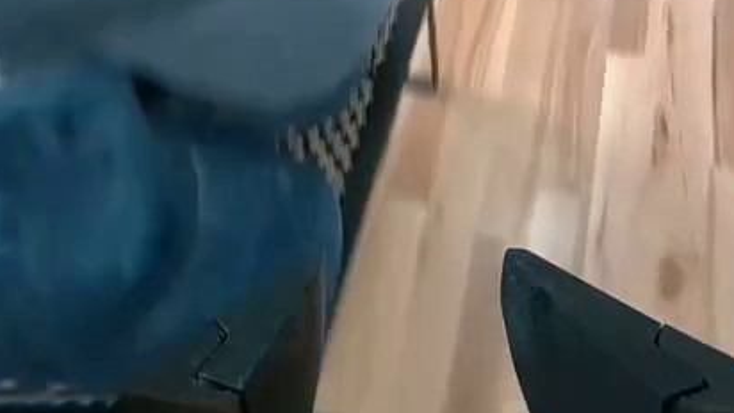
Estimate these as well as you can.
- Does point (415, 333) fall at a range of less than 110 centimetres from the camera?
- Yes
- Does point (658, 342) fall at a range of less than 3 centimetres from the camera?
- No
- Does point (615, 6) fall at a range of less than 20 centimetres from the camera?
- No
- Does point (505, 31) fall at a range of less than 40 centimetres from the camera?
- No
